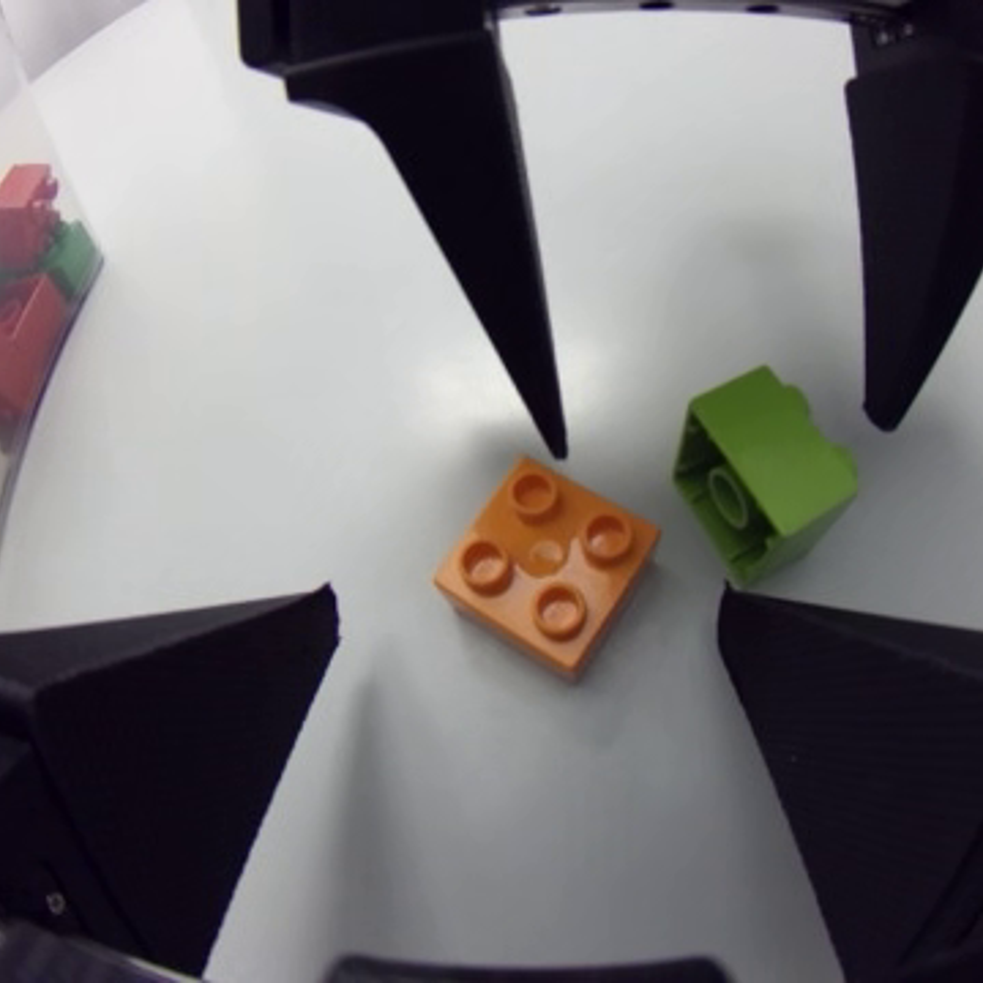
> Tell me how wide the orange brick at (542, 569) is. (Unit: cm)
Somewhere near 3.1 cm.
